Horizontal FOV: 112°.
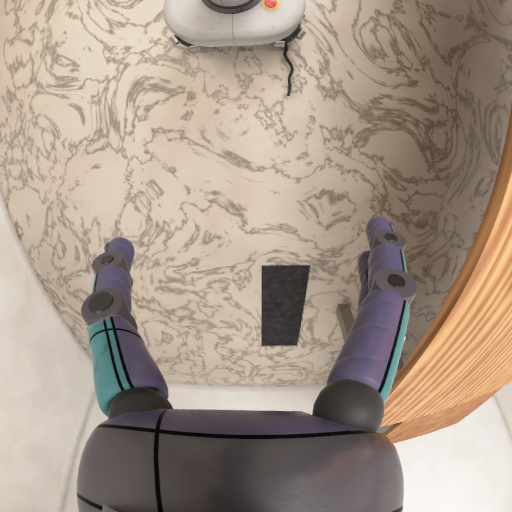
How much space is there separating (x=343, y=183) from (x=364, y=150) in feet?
0.57

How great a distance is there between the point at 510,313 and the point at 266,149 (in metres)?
1.04

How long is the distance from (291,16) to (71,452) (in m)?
2.95

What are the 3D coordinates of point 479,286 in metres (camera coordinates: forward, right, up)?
(0.426, 0.492, -0.067)

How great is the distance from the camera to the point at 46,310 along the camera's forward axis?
1472 millimetres

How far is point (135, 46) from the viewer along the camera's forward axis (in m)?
0.71

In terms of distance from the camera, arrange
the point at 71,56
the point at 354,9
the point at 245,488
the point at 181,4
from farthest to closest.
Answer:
1. the point at 71,56
2. the point at 354,9
3. the point at 181,4
4. the point at 245,488

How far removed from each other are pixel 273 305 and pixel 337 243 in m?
0.52

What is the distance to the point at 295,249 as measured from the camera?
49.77 inches

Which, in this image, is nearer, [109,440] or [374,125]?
[109,440]

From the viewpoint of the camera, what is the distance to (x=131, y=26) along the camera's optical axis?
0.66m

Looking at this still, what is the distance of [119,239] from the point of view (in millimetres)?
90

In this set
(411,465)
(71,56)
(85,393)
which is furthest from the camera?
(85,393)

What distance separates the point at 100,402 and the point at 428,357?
78.1 cm

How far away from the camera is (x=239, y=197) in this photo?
110.9 centimetres

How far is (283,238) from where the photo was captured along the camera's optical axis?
122.8 centimetres

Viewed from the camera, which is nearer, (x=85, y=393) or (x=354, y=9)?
(x=354, y=9)

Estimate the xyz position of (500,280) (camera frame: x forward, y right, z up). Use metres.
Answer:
(0.418, 0.568, -0.057)

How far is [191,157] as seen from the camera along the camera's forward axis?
3.286 ft

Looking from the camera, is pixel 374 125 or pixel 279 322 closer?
pixel 374 125

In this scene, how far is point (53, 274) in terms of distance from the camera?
1.38 metres

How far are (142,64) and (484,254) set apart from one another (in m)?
1.22

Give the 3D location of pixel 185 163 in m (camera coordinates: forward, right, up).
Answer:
(1.016, -0.293, 0.385)
